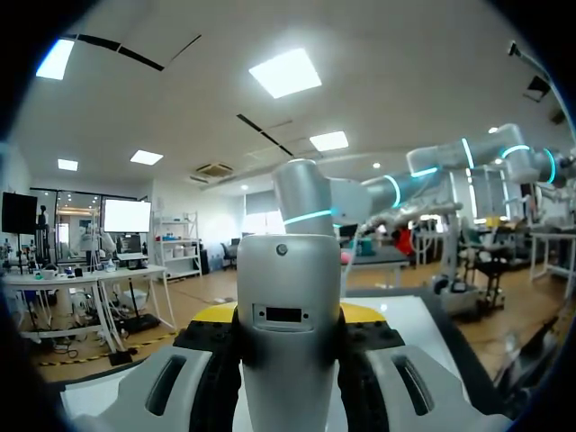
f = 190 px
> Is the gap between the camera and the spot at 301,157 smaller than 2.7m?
No
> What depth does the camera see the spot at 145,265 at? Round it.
1.6m
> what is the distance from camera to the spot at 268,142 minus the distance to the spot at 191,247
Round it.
-1.3m
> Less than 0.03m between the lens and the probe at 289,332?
No
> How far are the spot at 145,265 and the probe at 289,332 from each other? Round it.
2.3m
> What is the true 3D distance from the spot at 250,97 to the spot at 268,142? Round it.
1.3m
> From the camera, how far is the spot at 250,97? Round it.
1.9m
